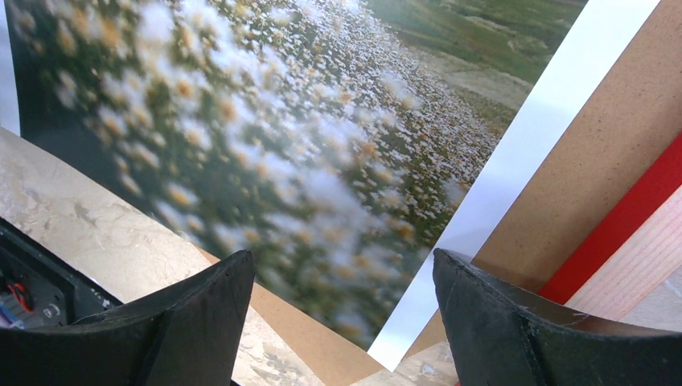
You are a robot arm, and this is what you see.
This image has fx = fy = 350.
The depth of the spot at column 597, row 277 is twelve centimetres.
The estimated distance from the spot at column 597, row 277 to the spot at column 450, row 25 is ten centimetres.
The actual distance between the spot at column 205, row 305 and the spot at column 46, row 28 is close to twenty centimetres.
